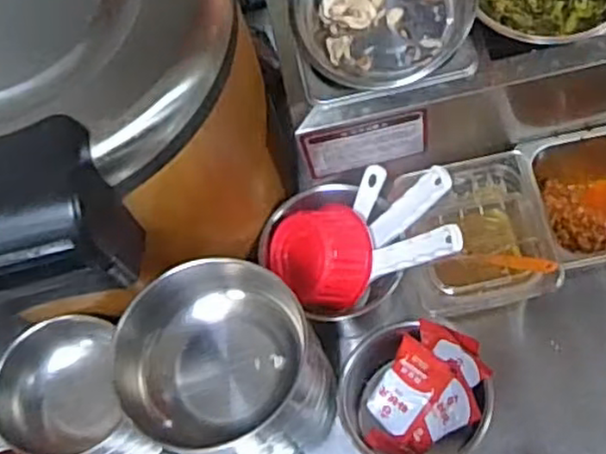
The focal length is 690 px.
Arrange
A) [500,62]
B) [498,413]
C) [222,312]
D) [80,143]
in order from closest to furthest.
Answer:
[80,143] → [222,312] → [500,62] → [498,413]

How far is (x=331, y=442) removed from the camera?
2.413ft

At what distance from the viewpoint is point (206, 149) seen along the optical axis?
69.4 centimetres

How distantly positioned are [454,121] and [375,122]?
12.4cm

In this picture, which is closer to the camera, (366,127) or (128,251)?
(128,251)

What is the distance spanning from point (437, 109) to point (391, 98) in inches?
3.92

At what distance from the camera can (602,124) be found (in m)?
0.763

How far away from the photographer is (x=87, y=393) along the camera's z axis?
73.4cm

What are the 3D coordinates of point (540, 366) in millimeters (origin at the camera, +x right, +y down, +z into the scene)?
(273, 161, 746)

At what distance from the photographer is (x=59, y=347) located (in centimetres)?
71.0

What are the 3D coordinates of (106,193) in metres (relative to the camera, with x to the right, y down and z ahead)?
(-0.138, -0.022, 0.527)

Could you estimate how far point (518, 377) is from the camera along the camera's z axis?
748 mm

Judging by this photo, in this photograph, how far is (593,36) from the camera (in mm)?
659

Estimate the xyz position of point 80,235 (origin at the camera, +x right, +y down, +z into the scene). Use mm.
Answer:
(-150, 8, 506)

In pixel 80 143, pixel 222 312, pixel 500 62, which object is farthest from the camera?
pixel 500 62

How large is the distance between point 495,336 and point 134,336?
1.312ft

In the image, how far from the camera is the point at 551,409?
0.725 m

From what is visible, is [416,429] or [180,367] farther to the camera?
[416,429]

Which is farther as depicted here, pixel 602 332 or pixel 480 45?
pixel 602 332

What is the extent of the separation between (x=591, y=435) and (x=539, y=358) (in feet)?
0.334

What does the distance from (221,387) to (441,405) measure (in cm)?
22.9

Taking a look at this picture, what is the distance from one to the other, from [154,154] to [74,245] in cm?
10.3

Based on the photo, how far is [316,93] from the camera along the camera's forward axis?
0.702 m
